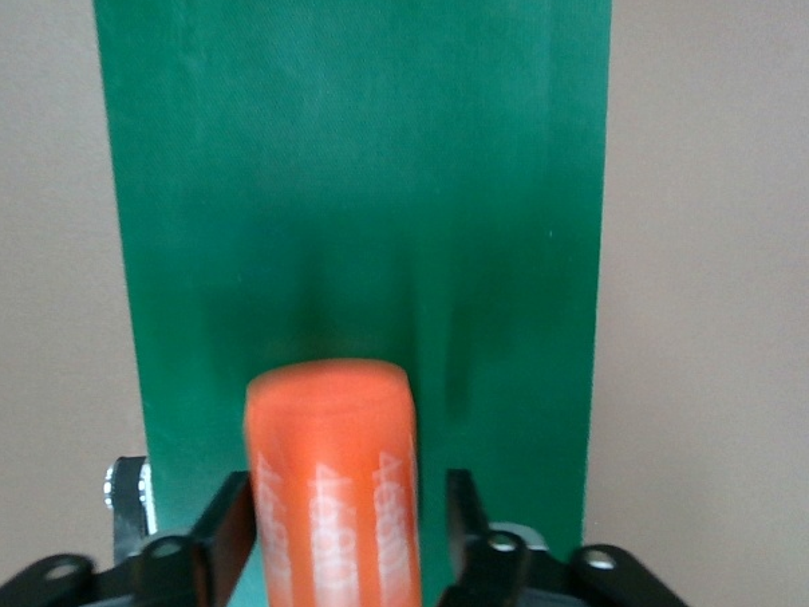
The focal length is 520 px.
The TCP must translate sideways to align with the orange cylinder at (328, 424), by 0.3 cm to the left.
According to the wrist camera, the orange cylinder sits relative to the claw's center line at 3.6 cm up.
